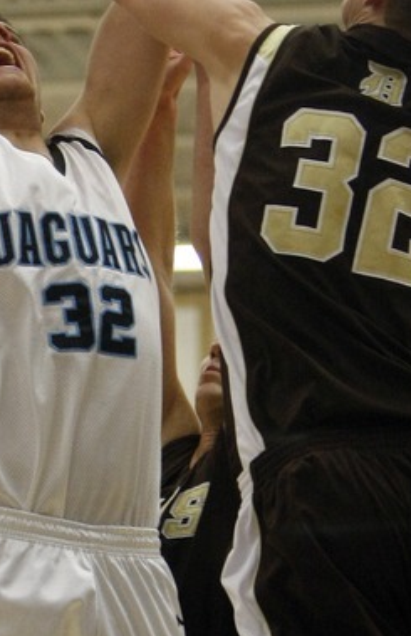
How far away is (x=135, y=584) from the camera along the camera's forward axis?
384cm

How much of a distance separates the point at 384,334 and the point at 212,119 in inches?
27.4

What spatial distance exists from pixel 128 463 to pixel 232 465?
42cm

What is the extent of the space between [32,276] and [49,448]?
350mm

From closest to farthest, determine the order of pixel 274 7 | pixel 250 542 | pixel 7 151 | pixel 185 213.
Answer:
1. pixel 250 542
2. pixel 7 151
3. pixel 274 7
4. pixel 185 213

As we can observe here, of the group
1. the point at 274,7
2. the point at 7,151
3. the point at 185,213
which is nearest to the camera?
the point at 7,151

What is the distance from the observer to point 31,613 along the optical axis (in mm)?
3665

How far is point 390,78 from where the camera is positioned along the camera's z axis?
355 centimetres

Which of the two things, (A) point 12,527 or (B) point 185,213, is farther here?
(B) point 185,213

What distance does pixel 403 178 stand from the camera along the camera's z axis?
137 inches

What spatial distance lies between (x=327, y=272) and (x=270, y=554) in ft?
1.66

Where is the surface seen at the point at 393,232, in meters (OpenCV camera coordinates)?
(0.34, -0.15, 3.44)

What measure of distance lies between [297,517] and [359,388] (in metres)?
0.25

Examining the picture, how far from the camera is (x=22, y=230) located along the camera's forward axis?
3921 millimetres

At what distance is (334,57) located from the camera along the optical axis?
3544 mm

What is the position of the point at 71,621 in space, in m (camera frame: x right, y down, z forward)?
(-0.26, 0.58, 3.70)

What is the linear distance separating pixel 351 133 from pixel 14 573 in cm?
107

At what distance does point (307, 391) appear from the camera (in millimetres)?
3360

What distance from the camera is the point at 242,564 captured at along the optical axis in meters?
3.45

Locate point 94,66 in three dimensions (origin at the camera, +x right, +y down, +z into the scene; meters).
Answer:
(-0.26, -0.59, 4.52)

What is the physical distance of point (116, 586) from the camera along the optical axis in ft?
12.5

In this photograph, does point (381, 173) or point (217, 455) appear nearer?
point (381, 173)
